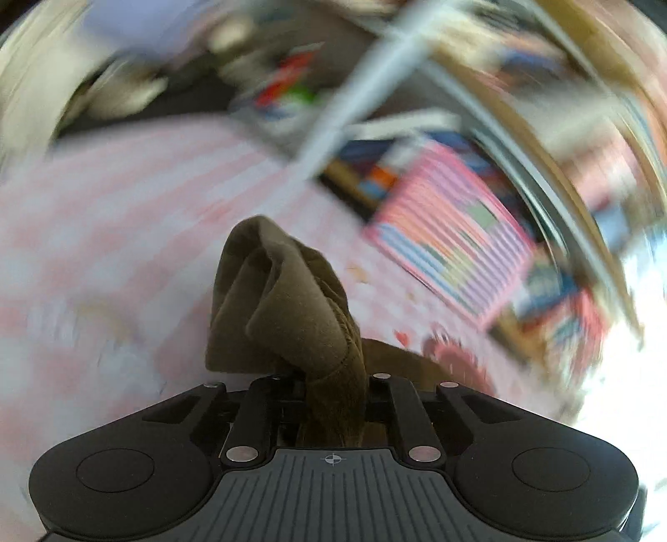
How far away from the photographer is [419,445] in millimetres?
62

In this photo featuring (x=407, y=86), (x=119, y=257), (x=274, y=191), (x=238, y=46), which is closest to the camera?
(x=119, y=257)

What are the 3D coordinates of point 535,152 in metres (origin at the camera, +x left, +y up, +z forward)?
(-0.349, 0.234, 0.420)

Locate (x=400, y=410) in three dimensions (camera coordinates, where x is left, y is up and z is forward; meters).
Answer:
(-0.018, -0.033, 0.079)

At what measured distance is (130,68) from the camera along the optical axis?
0.895 feet

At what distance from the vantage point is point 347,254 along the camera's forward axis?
1.386 ft

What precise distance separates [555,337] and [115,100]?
103.7cm

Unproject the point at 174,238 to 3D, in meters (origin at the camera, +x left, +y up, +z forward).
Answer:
(0.141, 0.044, 0.247)

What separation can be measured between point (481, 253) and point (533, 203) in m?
0.144

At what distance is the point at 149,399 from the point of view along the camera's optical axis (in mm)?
156

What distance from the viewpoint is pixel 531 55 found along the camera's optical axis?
1.167 ft

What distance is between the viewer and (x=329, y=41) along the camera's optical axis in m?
0.593

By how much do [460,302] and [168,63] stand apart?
2.067 feet

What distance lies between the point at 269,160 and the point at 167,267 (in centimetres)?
31.0

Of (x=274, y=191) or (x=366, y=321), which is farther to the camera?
(x=274, y=191)

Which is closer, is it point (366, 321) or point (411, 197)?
point (366, 321)

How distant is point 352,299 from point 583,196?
0.469 meters

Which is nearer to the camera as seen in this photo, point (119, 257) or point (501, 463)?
point (501, 463)

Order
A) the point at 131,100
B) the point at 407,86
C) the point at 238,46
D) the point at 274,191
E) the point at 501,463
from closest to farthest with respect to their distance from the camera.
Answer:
the point at 501,463 < the point at 131,100 < the point at 274,191 < the point at 238,46 < the point at 407,86

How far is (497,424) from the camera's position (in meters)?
0.066

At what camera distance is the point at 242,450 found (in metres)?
0.060

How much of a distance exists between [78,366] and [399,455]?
0.597ft

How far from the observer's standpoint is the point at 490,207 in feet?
1.672
